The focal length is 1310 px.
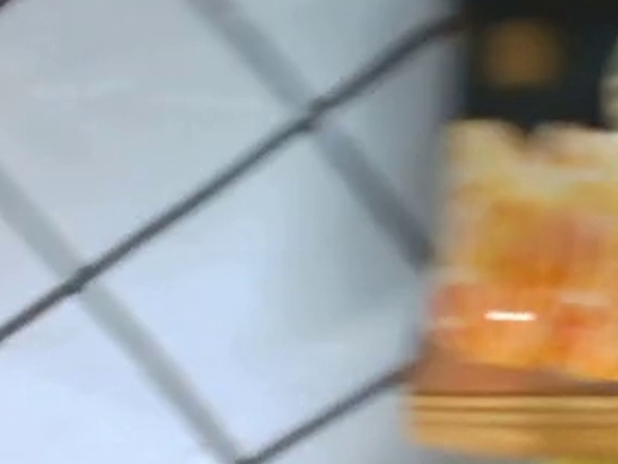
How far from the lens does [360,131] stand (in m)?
0.20

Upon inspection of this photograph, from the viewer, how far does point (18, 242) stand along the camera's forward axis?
21.9 centimetres

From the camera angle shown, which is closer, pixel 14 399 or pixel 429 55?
pixel 429 55

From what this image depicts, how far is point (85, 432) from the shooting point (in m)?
0.23

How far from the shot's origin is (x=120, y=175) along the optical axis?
0.691ft

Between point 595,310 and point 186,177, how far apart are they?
67 millimetres

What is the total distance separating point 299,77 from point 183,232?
3.3 centimetres

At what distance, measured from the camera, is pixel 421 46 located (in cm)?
19.2

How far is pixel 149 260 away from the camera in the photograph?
0.704 feet

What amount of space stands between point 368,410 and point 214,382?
1.01 inches

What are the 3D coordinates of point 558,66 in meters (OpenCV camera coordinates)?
(0.036, -0.024, 0.188)

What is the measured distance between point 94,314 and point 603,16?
0.10 m

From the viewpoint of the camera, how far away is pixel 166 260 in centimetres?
21.4

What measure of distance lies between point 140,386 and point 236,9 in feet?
0.22

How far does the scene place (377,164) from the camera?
200 millimetres

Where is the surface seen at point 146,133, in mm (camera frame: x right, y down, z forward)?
(-25, -15, 207)

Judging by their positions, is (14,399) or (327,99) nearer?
(327,99)

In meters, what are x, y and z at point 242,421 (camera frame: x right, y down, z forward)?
(-0.011, 0.031, 0.221)

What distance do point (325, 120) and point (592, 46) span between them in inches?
1.65

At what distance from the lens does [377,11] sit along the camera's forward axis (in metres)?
0.19
